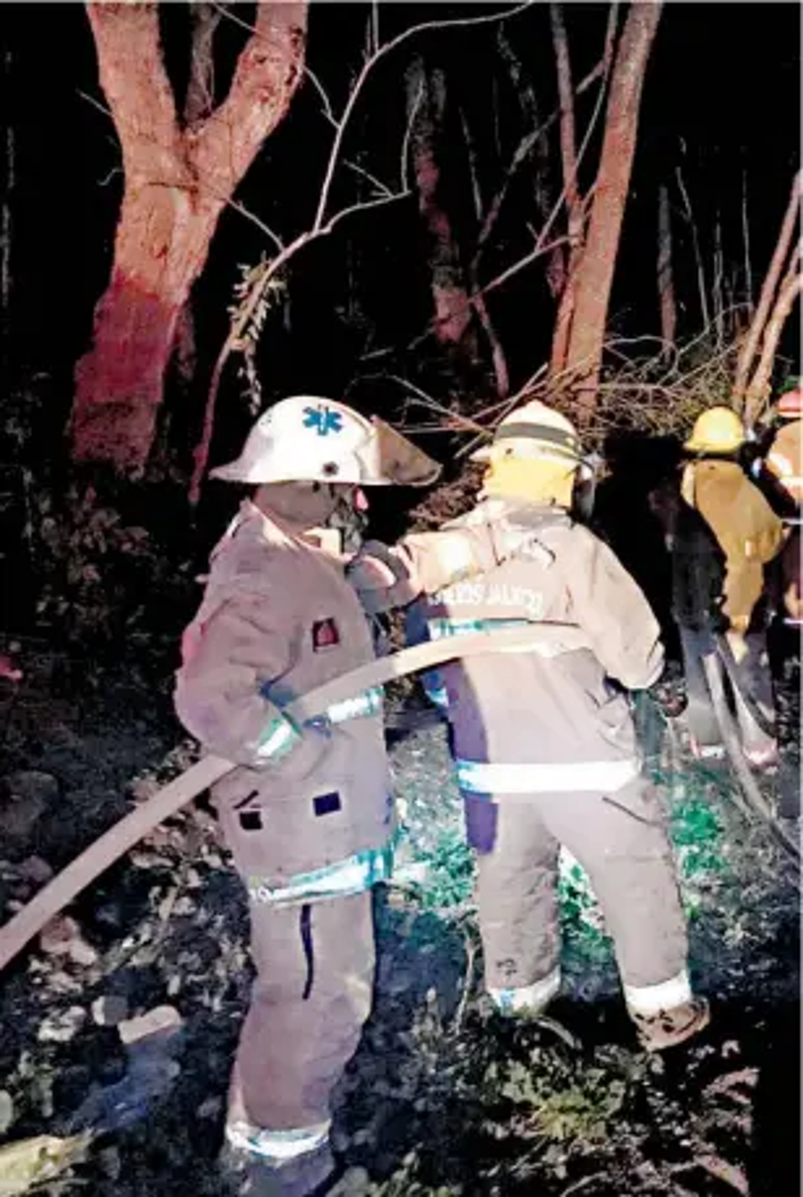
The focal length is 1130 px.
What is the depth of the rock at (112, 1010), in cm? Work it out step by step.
Endpoints: (90, 1007), (128, 1007)
Physical size ≈ 12.5 cm
Size in the image = 128 - 90 = 38 px
Distance from the camera = focal length · physical size / size in the image = 1130 · 12.5 / 38 = 371.7 cm
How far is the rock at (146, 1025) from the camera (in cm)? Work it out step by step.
Endpoints: (119, 1035), (181, 1016)
Physical size ≈ 20.8 cm
Size in the image = √((181 - 119)² + (1035 - 1016)²) = 65 px
Distance from the camera = focal length · physical size / size in the image = 1130 · 20.8 / 65 = 361.6 cm
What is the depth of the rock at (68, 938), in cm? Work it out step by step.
Endpoints: (55, 918), (88, 966)
Physical size ≈ 21.0 cm
Size in the image = √((88 - 55)² + (966 - 918)²) = 58 px
Distance from the camera = focal length · physical size / size in the image = 1130 · 21.0 / 58 = 409.1 cm
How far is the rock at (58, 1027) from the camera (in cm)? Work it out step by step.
Endpoints: (39, 1041), (84, 1009)
Physical size ≈ 17.8 cm
Size in the image = √((84 - 39)² + (1041 - 1009)²) = 55 px
Distance from the camera = focal length · physical size / size in the image = 1130 · 17.8 / 55 = 365.7 cm
